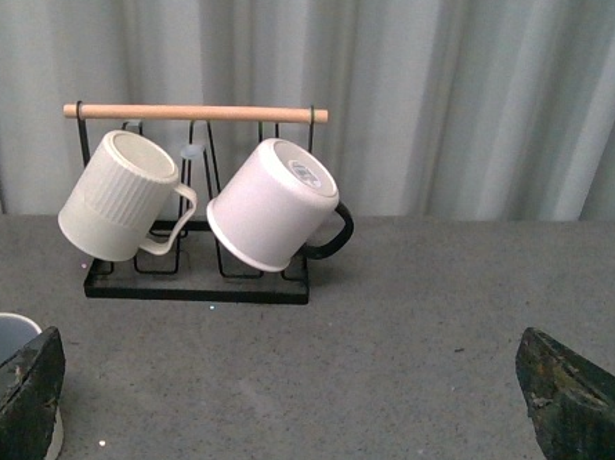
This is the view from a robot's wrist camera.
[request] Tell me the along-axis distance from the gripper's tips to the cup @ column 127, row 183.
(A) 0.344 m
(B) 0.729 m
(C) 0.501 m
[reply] (A) 0.344 m
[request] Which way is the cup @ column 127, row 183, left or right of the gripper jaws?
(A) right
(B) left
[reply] (B) left
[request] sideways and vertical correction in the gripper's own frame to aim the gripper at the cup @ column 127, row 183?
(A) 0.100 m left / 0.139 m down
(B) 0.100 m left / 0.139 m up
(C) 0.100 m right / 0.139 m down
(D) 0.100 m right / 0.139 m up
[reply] (A) 0.100 m left / 0.139 m down
